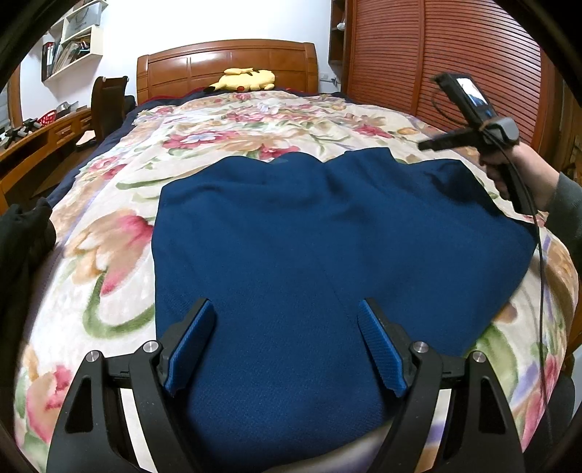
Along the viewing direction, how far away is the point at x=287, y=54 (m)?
About 1.300 m

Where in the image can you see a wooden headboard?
x=227, y=62

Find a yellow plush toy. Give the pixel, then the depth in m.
x=244, y=80, 1.187 m

